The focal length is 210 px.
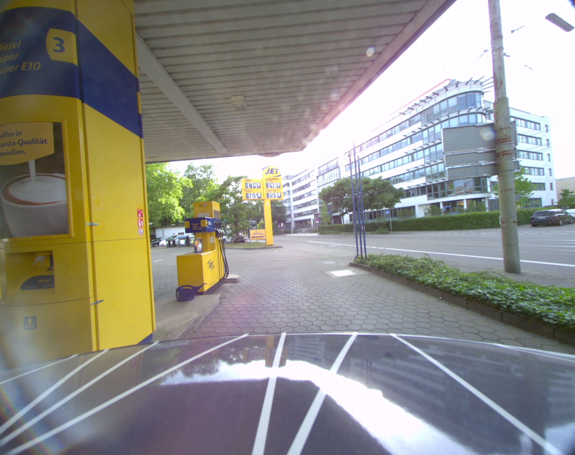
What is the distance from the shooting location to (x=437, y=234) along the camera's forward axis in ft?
73.3

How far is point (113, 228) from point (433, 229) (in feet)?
106

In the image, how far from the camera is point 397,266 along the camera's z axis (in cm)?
629

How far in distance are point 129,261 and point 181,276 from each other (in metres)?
2.26

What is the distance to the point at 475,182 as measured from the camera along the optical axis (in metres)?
6.31

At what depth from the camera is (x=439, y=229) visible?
87.4 ft

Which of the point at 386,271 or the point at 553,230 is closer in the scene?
the point at 386,271

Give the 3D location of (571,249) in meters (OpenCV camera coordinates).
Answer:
(12.97, 1.01, 9.87)

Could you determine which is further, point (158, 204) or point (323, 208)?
point (323, 208)

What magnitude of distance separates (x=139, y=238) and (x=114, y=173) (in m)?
0.80

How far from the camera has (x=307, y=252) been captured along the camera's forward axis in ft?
49.9

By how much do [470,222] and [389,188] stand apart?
1007 cm

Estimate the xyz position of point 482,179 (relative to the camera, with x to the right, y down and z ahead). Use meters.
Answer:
(5.76, -1.41, 6.34)

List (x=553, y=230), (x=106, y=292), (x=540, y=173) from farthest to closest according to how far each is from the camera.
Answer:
(x=540, y=173), (x=553, y=230), (x=106, y=292)

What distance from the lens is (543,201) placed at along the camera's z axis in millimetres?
44215

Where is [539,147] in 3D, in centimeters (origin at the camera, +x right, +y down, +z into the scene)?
(5216, -1647, 4441)

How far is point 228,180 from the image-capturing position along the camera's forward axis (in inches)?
1017

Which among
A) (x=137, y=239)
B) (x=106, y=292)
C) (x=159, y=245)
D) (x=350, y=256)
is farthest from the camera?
(x=159, y=245)

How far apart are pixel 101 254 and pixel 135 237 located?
1.59 feet

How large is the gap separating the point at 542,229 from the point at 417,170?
20110mm

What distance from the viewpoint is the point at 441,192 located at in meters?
33.8

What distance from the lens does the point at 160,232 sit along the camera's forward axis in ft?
116

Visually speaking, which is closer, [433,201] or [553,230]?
[553,230]
